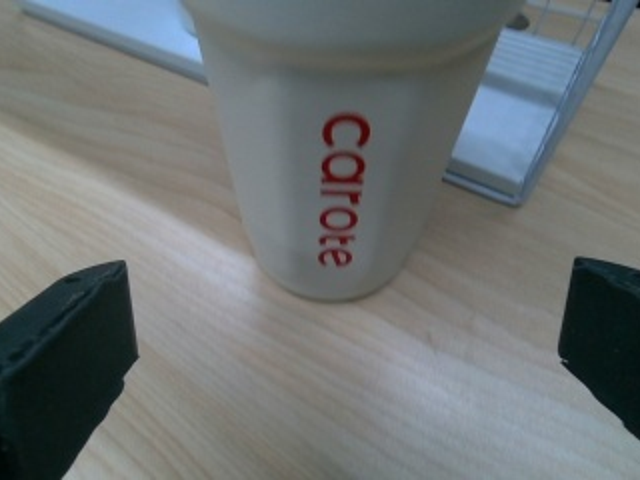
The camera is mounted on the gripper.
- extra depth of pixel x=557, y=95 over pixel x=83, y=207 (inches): 1.8
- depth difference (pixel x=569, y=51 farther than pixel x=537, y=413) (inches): 5.1
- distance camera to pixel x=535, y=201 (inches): 8.7
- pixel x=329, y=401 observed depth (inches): 6.1
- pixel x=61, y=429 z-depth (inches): 2.4
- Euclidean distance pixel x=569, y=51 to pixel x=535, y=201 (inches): 5.2
